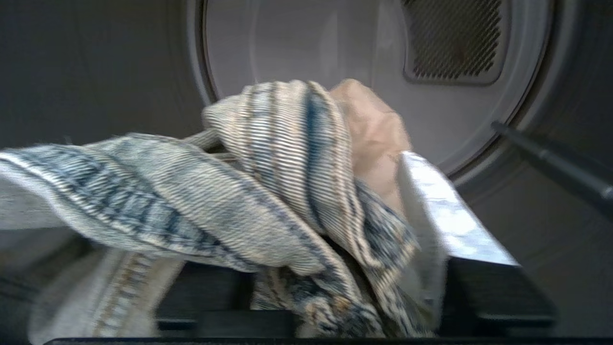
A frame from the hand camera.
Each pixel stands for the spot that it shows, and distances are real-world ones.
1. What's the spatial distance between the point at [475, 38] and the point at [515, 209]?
293 mm
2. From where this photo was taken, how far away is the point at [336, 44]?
559 mm
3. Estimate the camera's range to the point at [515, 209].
530 mm
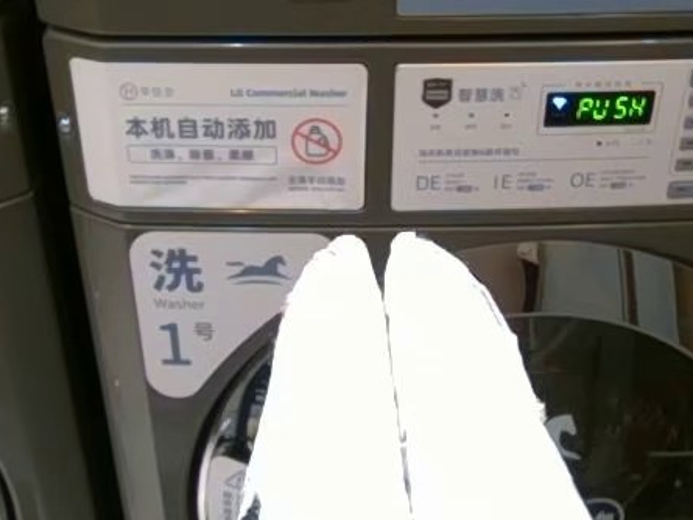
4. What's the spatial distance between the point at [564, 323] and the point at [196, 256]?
267 mm
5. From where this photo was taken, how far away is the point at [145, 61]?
617 mm
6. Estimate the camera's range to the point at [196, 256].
691 mm
